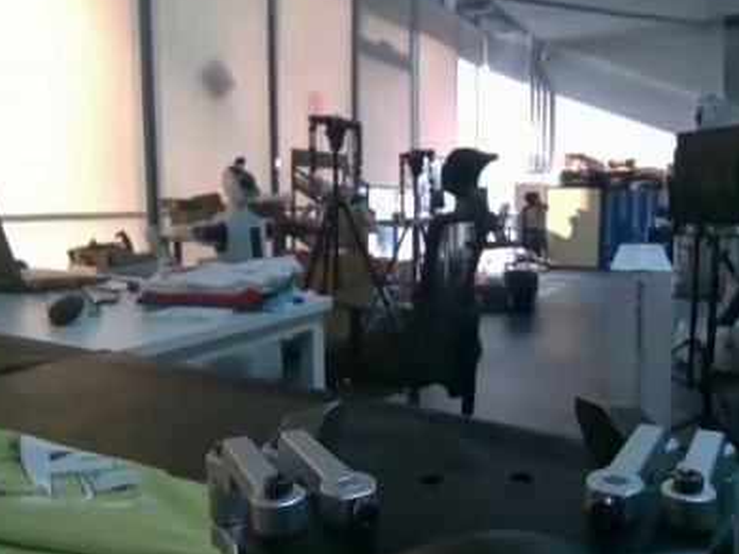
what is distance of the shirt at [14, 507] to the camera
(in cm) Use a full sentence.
The camera sees the shirt at [14, 507] at a depth of 46.7 cm.
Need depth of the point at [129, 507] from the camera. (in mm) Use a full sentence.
The distance from the camera to the point at [129, 507] is 477 mm.
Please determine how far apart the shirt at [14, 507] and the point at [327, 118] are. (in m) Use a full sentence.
In the real scene, the shirt at [14, 507] and the point at [327, 118] are separated by 2.664 m, point to point.
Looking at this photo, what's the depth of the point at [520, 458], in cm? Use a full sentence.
Relative to the camera, the point at [520, 458] sits at a depth of 55.4 cm.
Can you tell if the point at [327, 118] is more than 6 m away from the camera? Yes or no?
No.
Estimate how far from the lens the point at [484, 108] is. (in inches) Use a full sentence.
The camera is separated from the point at [484, 108] by 281.8 in.
